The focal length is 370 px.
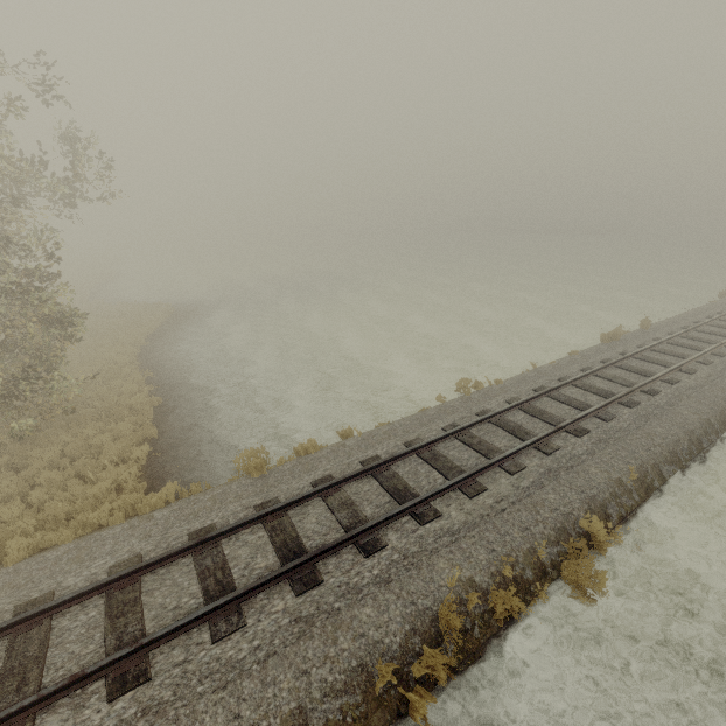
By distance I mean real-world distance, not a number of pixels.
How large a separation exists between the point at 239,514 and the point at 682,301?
3315 centimetres

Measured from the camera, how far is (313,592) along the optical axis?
21.5 feet

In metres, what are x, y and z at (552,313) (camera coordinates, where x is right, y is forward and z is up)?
(13.06, 25.81, 3.42)

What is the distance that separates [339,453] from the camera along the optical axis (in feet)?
34.2

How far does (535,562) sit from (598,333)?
735 inches

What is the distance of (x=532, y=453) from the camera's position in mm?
9893

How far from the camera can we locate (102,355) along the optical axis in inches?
708

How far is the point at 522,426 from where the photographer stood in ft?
35.9

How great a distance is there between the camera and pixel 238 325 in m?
24.3

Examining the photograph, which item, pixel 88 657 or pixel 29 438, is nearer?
pixel 88 657

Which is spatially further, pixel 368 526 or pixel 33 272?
pixel 33 272

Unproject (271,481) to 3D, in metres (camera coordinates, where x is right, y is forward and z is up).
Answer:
(-2.33, 9.45, -3.00)

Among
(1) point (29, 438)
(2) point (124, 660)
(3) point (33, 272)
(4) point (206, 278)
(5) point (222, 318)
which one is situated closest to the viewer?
(2) point (124, 660)

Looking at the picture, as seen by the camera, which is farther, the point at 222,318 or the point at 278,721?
the point at 222,318

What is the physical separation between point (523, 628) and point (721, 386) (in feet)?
40.2

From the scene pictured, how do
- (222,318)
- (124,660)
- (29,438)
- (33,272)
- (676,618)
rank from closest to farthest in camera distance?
(124,660) → (676,618) → (33,272) → (29,438) → (222,318)

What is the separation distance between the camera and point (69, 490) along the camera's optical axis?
9890 mm

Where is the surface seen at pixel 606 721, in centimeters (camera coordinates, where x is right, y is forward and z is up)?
(364, 560, -538)

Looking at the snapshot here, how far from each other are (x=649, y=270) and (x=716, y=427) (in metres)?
33.3

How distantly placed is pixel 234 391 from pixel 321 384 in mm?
3658
